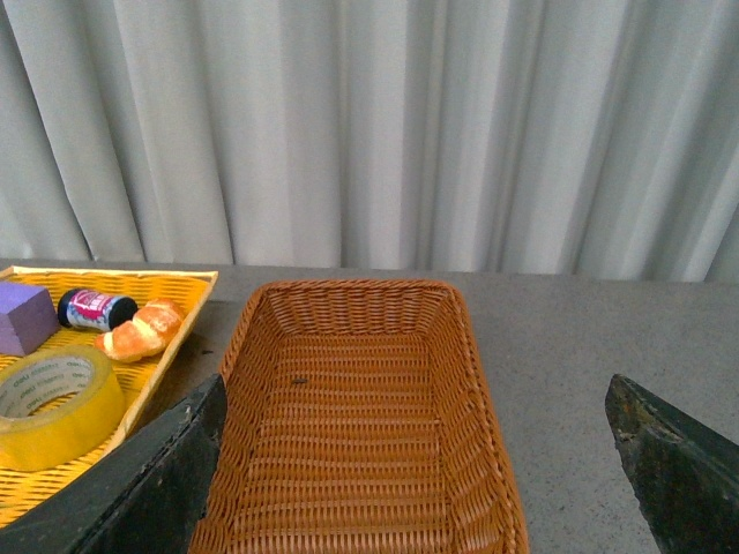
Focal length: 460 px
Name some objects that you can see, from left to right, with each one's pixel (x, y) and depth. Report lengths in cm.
1. yellow basket: [20, 492], 38.2 cm
2. purple box: [28, 314], 52.5 cm
3. yellow tape roll: [71, 431], 39.3 cm
4. brown wicker basket: [360, 418], 44.7 cm

